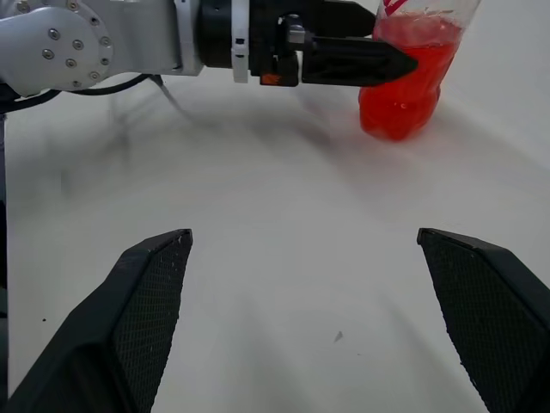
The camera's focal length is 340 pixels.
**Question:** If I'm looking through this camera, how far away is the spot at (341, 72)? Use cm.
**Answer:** Its depth is about 21.9 cm.

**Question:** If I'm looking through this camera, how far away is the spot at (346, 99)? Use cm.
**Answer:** Its depth is about 29.8 cm.

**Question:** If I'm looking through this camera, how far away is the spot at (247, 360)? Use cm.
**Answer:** Its depth is about 17.0 cm.

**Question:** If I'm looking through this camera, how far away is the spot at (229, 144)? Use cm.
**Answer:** Its depth is about 27.3 cm.

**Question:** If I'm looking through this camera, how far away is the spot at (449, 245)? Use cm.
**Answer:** Its depth is about 8.9 cm.

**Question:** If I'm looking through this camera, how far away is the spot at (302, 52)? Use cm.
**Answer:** Its depth is about 20.9 cm.

